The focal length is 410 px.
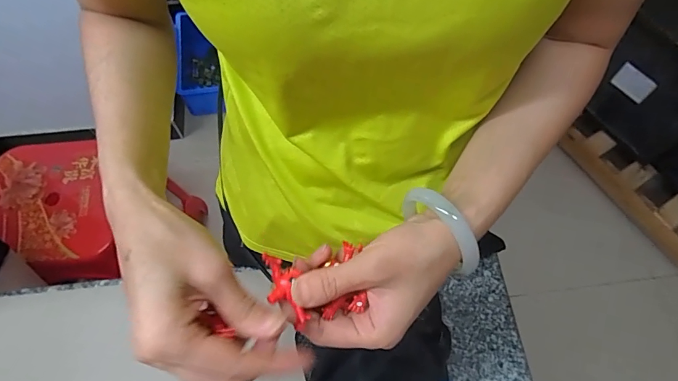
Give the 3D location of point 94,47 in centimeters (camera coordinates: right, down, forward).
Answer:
(-18.9, -11.0, 31.7)

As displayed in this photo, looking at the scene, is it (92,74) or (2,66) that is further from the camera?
(2,66)

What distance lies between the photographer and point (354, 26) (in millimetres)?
223

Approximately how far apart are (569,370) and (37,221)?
6.187ft

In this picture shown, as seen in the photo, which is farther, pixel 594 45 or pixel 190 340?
pixel 594 45

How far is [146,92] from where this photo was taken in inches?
12.62

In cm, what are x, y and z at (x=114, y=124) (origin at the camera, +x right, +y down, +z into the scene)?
(-15.0, -4.4, 27.5)

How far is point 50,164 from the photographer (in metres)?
0.943

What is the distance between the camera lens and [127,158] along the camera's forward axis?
252mm

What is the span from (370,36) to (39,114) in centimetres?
152.2

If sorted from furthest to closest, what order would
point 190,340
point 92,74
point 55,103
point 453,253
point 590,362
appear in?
point 590,362 > point 55,103 > point 92,74 > point 453,253 > point 190,340

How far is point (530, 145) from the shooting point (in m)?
0.293

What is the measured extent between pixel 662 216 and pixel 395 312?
150.6 cm

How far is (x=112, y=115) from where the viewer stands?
11.05 inches

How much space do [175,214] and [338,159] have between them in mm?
136

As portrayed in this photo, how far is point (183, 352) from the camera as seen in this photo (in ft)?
0.673

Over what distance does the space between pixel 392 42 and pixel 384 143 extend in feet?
0.357

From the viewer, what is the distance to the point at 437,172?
0.371 meters

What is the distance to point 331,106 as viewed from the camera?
288 mm

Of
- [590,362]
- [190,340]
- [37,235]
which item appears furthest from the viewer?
[590,362]

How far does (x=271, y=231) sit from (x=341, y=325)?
0.529 ft

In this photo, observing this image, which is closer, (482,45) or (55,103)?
(482,45)

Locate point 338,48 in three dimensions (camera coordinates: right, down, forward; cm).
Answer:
(0.0, -8.0, 23.1)
